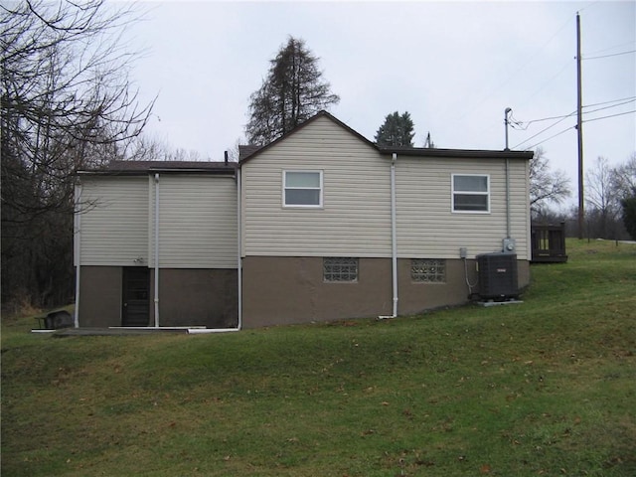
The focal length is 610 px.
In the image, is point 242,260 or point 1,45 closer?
point 1,45

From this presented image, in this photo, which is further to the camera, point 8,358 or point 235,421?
point 8,358

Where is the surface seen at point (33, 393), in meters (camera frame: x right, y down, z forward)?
(-5.29, 2.87, 11.27)

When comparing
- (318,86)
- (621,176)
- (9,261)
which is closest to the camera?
(9,261)

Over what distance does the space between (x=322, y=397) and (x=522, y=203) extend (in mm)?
9486

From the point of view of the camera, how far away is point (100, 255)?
1944 centimetres

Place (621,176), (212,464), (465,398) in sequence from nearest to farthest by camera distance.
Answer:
(212,464) < (465,398) < (621,176)

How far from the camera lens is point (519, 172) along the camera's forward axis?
54.2ft

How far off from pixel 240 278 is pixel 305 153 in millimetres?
3676

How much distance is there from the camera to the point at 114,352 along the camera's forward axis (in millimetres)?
13094

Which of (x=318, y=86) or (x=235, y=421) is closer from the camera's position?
(x=235, y=421)

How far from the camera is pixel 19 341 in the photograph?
1548 centimetres

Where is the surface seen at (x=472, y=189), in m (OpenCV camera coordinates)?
(4.17, -1.33, 16.38)

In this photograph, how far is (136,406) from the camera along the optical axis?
980 centimetres

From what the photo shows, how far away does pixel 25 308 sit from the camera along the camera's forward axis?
3038cm

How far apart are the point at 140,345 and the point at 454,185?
896 centimetres

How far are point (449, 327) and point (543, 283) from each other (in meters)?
5.19

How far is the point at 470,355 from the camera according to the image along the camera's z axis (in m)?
10.7

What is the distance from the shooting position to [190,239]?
62.1 ft

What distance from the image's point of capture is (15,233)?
1409 cm

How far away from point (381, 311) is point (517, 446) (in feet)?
30.1

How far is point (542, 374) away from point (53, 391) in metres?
8.61

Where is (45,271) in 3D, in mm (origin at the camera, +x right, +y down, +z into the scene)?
(-15413, 1881, 34281)
